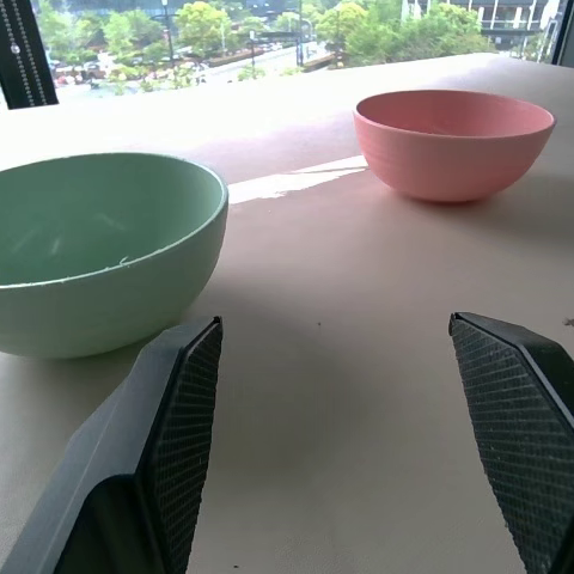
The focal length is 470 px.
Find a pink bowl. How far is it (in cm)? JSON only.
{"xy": [450, 146], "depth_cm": 28.5}
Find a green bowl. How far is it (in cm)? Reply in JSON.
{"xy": [77, 256], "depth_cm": 24.9}
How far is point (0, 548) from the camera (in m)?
0.138
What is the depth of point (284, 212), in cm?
34.8
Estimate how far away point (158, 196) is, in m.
0.254
